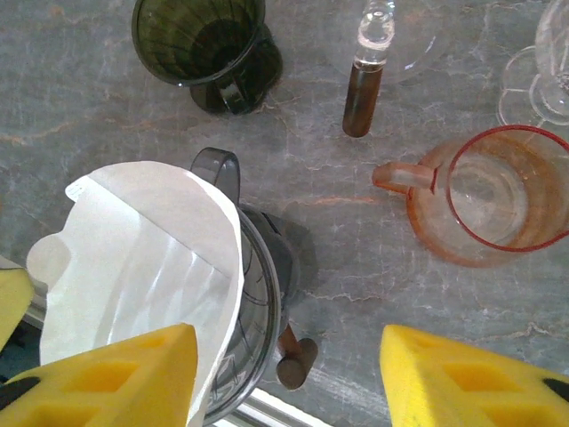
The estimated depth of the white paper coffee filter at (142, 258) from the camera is sixteen centimetres.
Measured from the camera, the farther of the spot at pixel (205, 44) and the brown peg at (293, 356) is the spot at pixel (205, 44).
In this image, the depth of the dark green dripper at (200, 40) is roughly thirty-one centimetres.
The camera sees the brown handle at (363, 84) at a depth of twenty-three centimetres.
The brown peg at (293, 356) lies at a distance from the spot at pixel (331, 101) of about twenty-two centimetres.
